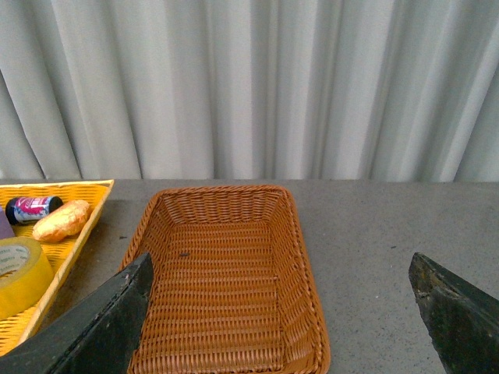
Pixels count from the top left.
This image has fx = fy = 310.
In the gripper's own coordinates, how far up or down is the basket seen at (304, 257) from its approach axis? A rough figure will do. down by 0.21 meters
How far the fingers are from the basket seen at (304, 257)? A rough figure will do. 0.31 meters
